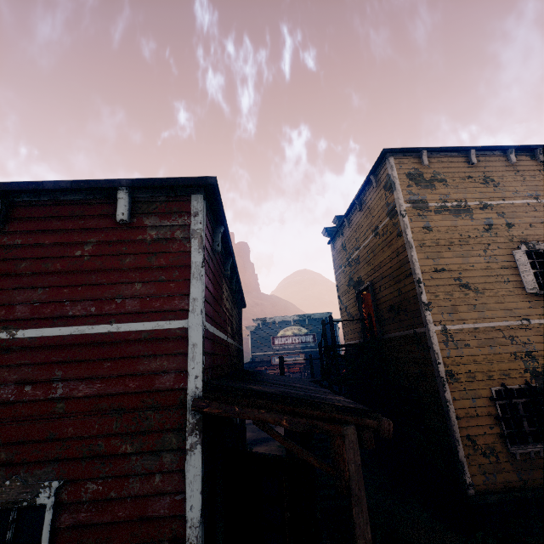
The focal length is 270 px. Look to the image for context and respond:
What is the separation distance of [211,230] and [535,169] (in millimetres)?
11868

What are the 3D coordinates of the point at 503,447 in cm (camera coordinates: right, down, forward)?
(593, 449, 696)

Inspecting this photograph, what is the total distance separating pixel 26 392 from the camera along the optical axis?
10.9 ft

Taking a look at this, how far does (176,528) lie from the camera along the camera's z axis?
2.98 metres

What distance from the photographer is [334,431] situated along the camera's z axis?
3191mm

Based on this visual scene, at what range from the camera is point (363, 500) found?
3.00 meters

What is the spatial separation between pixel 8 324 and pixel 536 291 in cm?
1237

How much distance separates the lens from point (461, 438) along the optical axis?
699 cm

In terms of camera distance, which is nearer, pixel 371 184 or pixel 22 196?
pixel 22 196

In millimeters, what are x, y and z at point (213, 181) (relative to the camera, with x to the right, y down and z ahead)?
(-871, -1355, 4070)

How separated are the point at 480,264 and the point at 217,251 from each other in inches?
324

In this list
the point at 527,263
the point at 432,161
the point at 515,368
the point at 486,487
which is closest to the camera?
the point at 486,487

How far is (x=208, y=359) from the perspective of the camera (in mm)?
4098

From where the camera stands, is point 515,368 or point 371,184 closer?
point 515,368

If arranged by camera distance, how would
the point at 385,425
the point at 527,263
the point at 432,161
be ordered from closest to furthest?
the point at 385,425 → the point at 527,263 → the point at 432,161

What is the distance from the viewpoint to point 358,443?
10.8 ft

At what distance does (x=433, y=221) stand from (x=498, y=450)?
21.4ft

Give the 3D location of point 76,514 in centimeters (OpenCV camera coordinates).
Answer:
(-213, 266, 298)

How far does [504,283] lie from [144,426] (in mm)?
10148

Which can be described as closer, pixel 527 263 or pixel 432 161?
pixel 527 263

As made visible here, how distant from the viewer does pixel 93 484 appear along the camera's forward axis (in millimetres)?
3072

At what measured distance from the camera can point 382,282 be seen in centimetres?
1047

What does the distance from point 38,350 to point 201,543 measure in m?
3.00
